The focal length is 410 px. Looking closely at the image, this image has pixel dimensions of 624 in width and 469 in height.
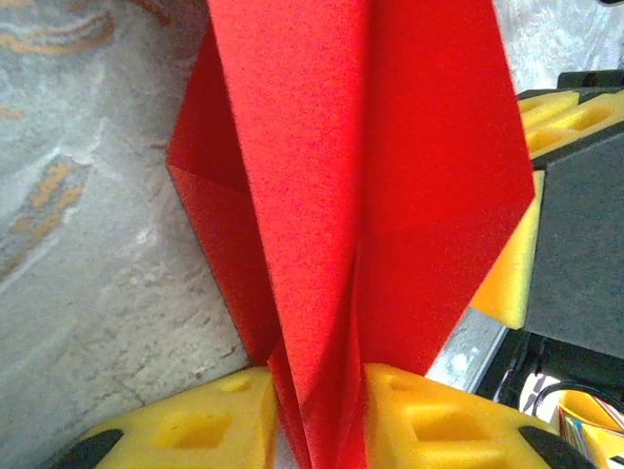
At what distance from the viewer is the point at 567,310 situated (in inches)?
3.61

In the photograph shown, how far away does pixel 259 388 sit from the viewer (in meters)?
0.078

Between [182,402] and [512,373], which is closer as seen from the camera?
[182,402]

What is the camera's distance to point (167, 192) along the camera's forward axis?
2.67 inches

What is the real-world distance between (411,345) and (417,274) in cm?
1.6

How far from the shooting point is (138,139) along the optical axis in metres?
0.062

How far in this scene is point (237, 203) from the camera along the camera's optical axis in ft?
0.230

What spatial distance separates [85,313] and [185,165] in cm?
2.7

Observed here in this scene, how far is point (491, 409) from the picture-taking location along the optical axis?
2.70 inches

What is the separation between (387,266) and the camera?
84 mm

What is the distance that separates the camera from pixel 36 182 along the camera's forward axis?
0.053 metres

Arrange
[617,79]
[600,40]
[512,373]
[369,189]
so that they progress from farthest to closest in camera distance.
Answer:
[600,40] → [512,373] → [617,79] → [369,189]

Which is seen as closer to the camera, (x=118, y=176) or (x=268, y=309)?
(x=118, y=176)

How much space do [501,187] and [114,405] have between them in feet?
0.248

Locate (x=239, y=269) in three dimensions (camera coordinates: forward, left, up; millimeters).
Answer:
(77, 13, -6)

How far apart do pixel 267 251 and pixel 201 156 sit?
0.062 feet

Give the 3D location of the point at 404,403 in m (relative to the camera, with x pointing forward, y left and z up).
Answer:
(0.071, -0.016, -0.029)

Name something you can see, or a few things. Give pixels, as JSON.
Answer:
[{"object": "red folds", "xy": [339, 189]}]
